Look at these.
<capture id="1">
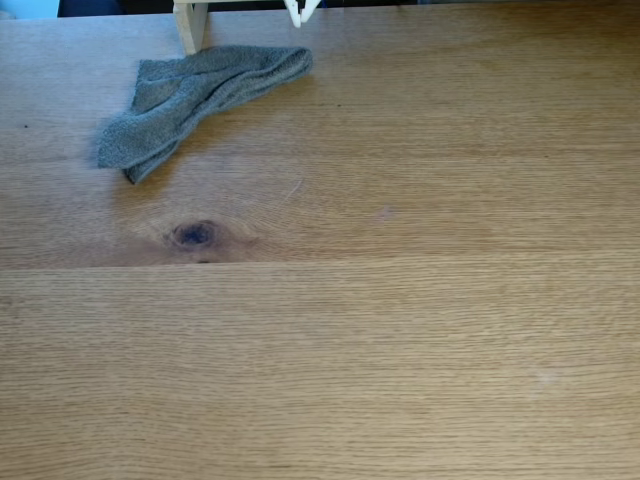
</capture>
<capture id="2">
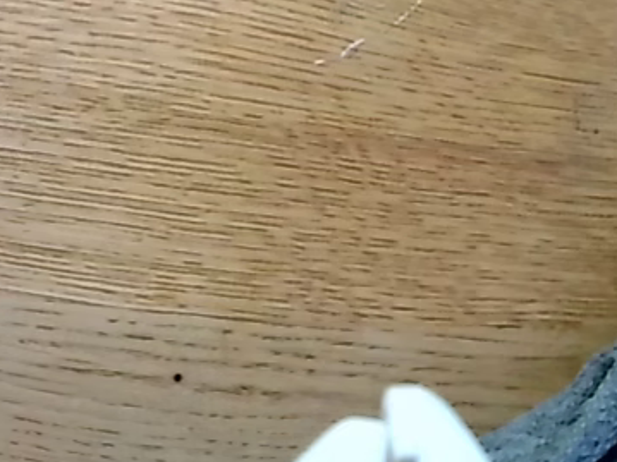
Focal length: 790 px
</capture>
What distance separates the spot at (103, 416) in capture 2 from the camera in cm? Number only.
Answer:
14.0
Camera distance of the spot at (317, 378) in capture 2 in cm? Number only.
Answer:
14.4
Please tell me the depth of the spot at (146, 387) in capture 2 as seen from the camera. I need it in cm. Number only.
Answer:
14.1
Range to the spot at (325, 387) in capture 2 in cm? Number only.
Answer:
14.4
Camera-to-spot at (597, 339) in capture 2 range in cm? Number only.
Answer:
14.8
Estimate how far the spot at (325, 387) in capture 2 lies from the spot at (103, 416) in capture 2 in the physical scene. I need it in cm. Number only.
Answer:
4.2
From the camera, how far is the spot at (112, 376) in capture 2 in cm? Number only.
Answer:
14.1
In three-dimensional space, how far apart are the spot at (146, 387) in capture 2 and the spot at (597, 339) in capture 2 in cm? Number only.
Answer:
8.8
